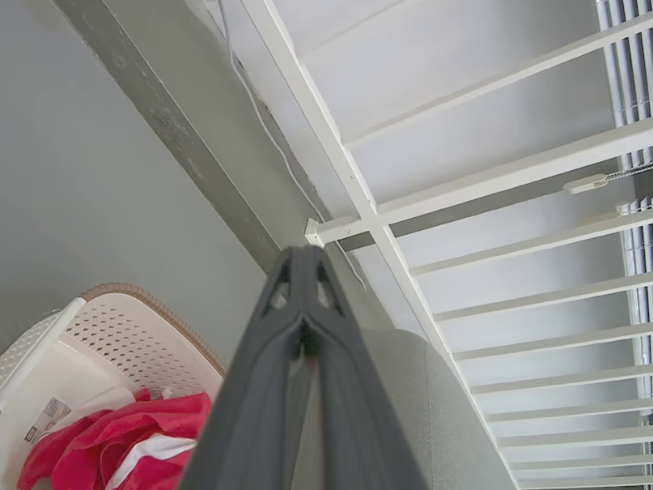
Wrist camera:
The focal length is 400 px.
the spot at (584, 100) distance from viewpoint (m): 0.879
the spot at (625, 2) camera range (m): 0.633
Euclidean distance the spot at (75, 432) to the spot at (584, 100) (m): 1.078
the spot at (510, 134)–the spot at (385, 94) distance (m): 0.317
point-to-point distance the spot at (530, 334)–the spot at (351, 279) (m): 0.535
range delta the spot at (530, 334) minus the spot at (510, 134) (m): 0.208
